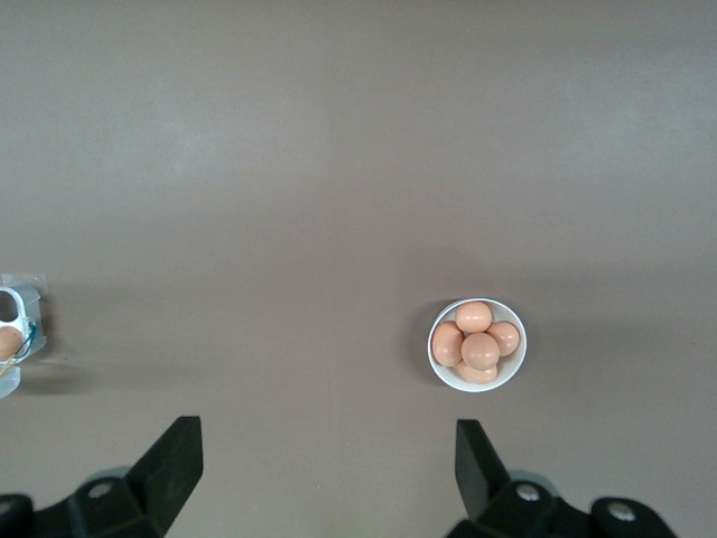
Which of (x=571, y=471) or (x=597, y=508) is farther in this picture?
(x=571, y=471)

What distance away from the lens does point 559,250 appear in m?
0.544

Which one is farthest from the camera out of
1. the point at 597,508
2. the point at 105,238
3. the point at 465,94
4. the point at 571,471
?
the point at 571,471

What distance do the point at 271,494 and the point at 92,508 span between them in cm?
58.4

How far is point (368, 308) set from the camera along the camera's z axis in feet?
1.847

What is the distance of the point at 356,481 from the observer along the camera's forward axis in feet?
1.996

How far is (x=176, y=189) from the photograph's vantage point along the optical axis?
0.538 meters

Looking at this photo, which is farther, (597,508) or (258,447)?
(258,447)

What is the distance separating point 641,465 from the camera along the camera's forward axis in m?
0.592

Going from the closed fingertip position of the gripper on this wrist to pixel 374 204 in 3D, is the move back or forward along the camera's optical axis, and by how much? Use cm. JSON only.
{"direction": "forward", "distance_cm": 37.4}

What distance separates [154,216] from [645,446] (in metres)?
0.722

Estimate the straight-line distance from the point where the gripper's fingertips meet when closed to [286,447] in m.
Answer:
0.484

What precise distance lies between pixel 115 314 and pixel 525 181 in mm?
553

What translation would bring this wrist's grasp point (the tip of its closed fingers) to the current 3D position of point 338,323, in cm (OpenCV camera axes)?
(-1.8, 0.9, 40.3)

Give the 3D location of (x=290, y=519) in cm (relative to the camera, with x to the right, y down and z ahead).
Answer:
(-10.2, 35.9, 62.1)

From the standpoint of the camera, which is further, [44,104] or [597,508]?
[44,104]

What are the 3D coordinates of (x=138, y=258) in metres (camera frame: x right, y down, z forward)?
(-0.287, -0.016, 0.555)

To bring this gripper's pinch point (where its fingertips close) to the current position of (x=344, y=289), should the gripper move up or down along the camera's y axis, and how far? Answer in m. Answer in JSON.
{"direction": "up", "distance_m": 0.035}

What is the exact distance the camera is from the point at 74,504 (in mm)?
101

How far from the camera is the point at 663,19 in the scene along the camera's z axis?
0.493 m

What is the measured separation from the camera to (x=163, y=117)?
0.521m

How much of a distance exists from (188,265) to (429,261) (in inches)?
12.13

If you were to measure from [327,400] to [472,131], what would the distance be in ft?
1.288

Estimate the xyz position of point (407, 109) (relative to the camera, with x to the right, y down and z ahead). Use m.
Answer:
(0.055, -0.192, 0.515)

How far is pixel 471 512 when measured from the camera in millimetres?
125

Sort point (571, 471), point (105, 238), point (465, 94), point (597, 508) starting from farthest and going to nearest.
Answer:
point (571, 471)
point (105, 238)
point (465, 94)
point (597, 508)

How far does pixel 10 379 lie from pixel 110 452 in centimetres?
16.1
